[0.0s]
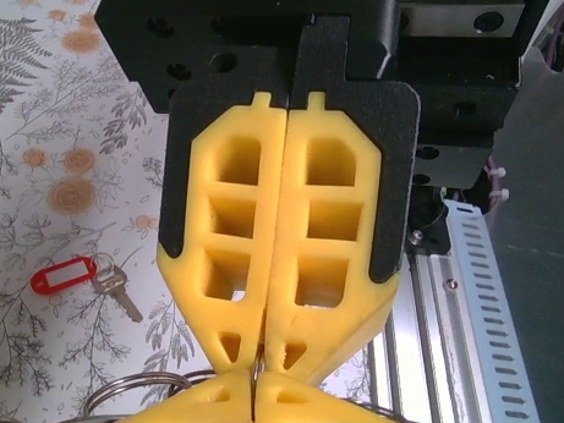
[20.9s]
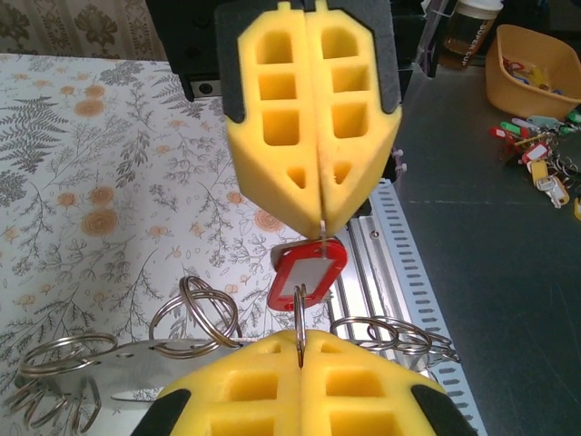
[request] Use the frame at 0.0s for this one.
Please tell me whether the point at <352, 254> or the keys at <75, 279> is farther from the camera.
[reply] the keys at <75, 279>
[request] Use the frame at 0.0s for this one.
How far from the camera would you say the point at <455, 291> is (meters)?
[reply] approximately 0.425 m
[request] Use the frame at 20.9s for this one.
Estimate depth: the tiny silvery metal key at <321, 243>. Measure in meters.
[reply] approximately 0.105 m
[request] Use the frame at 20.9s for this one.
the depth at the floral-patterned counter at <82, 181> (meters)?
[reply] approximately 0.446 m
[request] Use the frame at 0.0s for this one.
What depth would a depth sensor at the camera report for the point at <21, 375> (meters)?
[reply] approximately 0.302 m
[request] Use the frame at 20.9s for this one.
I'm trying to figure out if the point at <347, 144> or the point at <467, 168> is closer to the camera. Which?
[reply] the point at <347, 144>
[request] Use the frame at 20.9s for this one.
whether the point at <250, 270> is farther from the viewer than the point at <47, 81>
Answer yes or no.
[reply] no
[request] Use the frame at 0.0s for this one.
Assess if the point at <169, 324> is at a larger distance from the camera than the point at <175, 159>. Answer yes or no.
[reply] yes
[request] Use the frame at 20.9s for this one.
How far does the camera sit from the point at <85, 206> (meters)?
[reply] approximately 0.425 m
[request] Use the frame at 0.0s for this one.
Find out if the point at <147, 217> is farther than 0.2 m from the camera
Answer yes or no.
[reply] yes
